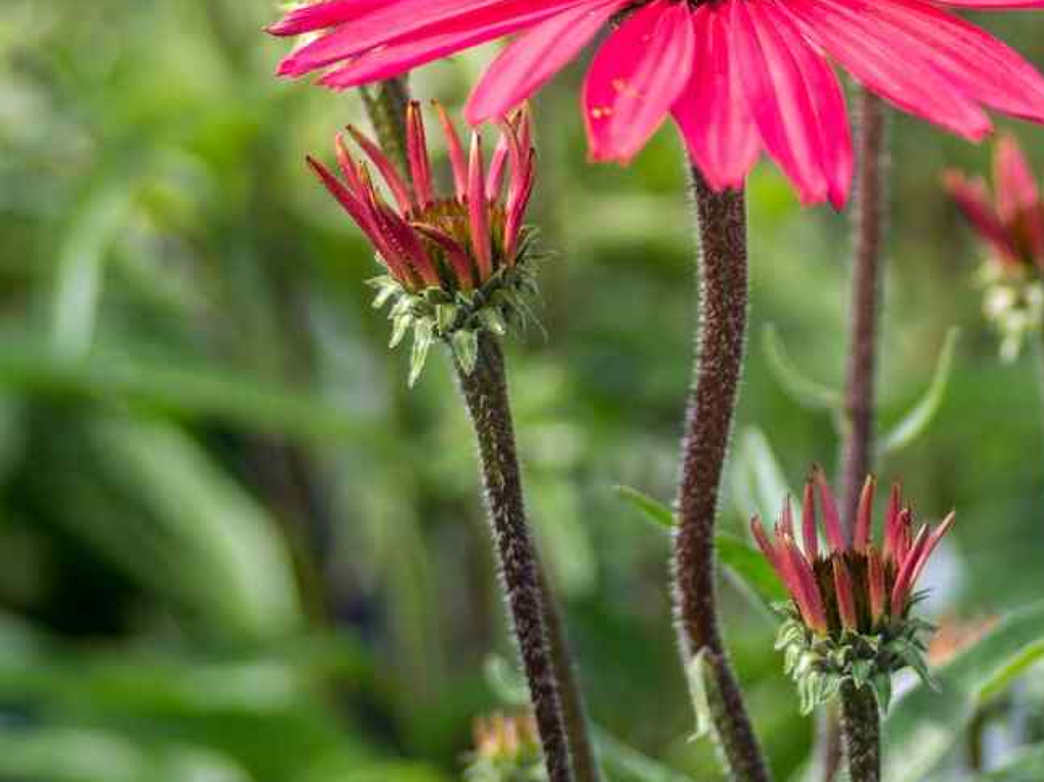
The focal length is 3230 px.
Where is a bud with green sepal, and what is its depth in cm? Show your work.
Location: (444, 236)
Edges: (409, 107), (476, 358)
Size in pixels = sqrt((476 - 409)**2 + (358 - 107)**2) = 260 px
True size ~ 2.6 cm
Distance from the camera = focal length * true size / size in pixels = 3230 * 2.6 / 260 = 32.3 cm
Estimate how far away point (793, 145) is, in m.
0.32
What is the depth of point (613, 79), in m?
0.33
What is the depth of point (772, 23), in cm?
34.9
